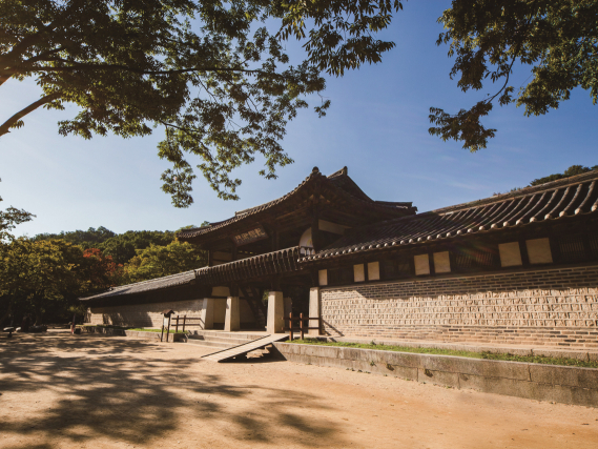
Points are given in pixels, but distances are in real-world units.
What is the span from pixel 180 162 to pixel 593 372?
9930 mm

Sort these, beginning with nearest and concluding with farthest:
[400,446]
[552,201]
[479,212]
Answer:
[400,446]
[552,201]
[479,212]

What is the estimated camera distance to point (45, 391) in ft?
16.8

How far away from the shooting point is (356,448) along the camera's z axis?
325 centimetres

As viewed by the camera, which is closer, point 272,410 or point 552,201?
point 272,410

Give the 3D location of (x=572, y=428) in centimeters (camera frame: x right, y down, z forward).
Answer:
(324, 242, 400)

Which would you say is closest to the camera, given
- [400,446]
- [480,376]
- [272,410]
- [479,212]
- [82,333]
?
[400,446]

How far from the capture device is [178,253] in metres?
30.3

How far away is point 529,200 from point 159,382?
9.28m

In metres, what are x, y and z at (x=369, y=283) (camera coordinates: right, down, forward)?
(2.06, 1.74, 9.73)

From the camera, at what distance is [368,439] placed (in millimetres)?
3512

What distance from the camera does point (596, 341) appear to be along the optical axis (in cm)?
629

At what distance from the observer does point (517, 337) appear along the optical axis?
7.13m

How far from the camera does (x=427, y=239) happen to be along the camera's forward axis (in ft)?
26.3

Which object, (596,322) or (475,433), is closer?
(475,433)

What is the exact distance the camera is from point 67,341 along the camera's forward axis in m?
15.5

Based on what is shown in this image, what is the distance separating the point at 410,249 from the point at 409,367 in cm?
331

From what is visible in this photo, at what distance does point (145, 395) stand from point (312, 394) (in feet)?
8.72

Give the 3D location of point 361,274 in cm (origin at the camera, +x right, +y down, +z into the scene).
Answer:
(186, 153, 998)

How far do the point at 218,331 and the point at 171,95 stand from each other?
9.79 m

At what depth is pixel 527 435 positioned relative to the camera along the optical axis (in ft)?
12.3

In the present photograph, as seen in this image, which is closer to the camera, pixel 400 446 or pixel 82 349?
pixel 400 446

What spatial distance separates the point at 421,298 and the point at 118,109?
354 inches
